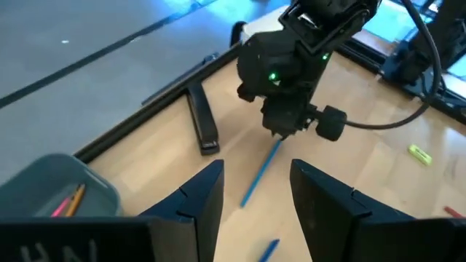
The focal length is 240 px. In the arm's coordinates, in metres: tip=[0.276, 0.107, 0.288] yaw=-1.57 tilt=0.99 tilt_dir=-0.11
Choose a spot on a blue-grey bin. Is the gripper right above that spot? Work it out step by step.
Blue-grey bin: at (44, 190)
Going straight down, the gripper lands: below the picture
Offset right in the picture ~ -0.252 m
Offset up in the picture ~ 0.086 m
Picture right, in the arm's axes = (cos(yaw), sin(yaw)) = (cos(-1.57), sin(-1.57)) = (0.001, -1.000)
Picture up, in the arm's axes = (-sin(yaw), cos(yaw)) = (1.000, 0.001)
Move = offset right * picture right + offset up * picture up = -0.252 * (0.001, -1.000) + 0.086 * (1.000, 0.001) = (0.086, 0.252) m
Target = tip + move = (0.276, 0.107) + (0.086, 0.252) = (0.362, 0.359) m
Length of the move = sqrt(0.086**2 + 0.252**2) = 0.266 m
Lined up (within 0.02 m)? 0.266 >= 0.02, so no
